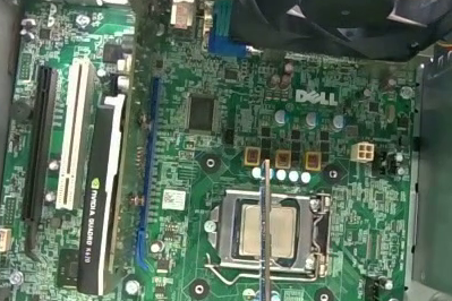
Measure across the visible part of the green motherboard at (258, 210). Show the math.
Real span ≈ 24.3 cm
Edge pixels: (2, 190), (407, 223)
Apparent span = √((407 − 2)² + (223 − 190)²) = 406 px
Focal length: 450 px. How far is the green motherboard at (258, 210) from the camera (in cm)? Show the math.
Depth = focal length × real span / apparent span = 450 × 24.3 / 406 = 26.9 cm
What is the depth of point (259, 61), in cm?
27.6
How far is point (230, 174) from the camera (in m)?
0.269
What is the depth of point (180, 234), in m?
0.266
